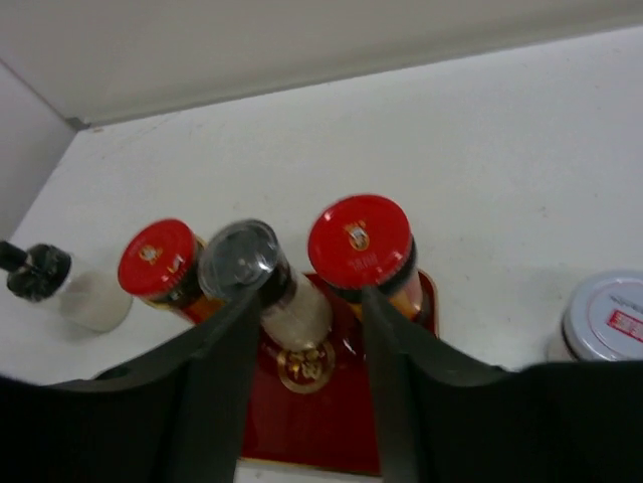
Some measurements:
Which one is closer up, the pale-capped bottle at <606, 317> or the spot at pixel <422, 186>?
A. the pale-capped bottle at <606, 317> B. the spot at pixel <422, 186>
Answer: A
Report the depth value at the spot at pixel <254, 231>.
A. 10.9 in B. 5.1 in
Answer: A
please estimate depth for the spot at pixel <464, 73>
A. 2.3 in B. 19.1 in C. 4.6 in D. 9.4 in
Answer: B
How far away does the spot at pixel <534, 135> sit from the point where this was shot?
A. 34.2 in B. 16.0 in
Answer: B
